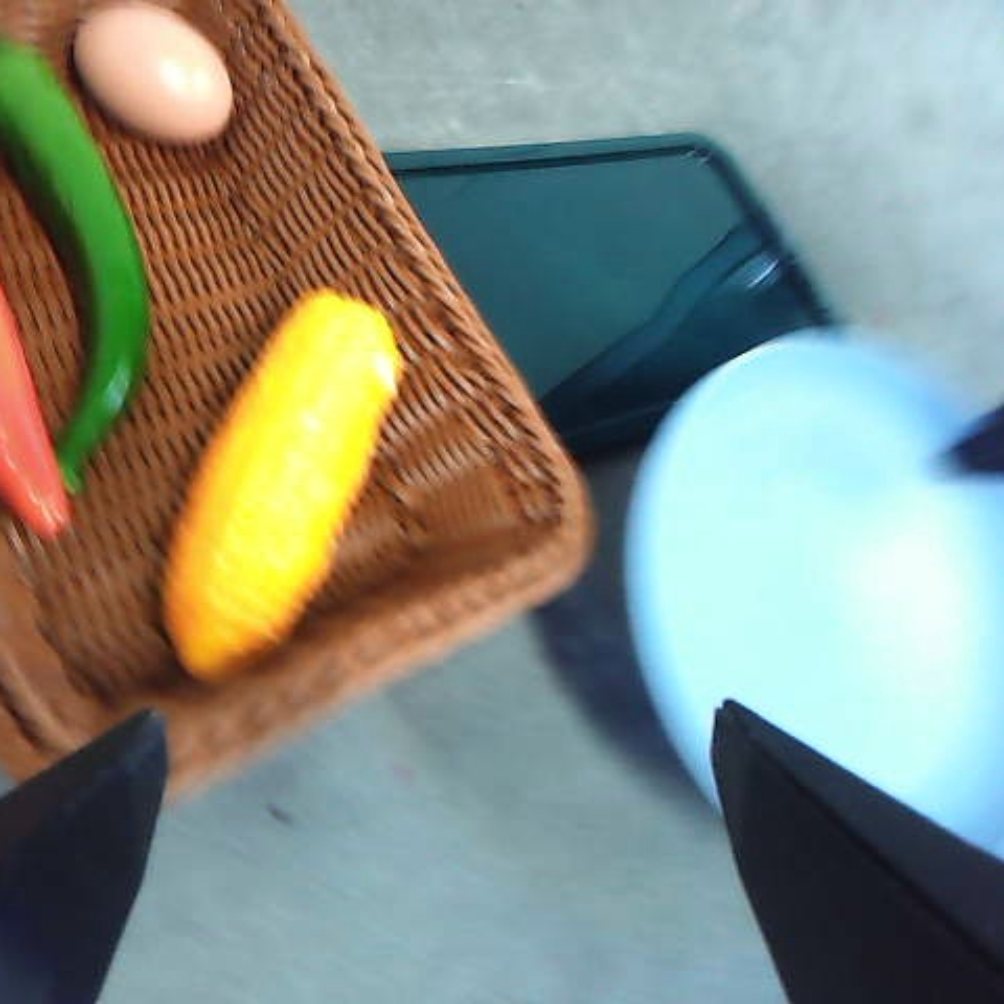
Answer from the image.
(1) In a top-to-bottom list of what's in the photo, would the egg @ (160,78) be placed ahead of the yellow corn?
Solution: yes
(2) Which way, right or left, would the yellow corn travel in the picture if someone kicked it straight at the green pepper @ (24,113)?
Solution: left
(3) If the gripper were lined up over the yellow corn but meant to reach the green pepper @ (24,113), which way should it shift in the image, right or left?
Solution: left
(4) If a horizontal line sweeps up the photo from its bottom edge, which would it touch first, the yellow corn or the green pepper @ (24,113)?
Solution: the yellow corn
